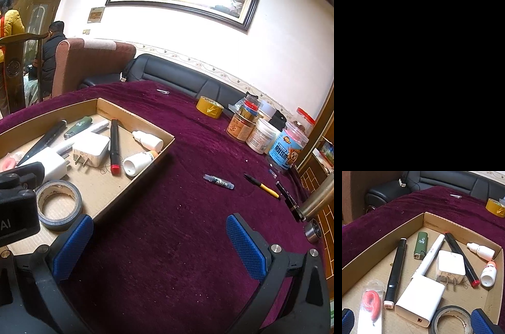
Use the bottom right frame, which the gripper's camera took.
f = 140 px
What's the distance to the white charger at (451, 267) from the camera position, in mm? 206 mm
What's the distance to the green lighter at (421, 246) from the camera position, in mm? 251 mm
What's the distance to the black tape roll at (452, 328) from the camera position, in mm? 164 mm
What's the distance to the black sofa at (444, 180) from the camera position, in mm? 1244 mm
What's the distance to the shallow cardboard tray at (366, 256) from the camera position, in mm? 200 mm
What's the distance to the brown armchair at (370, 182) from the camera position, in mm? 1143 mm
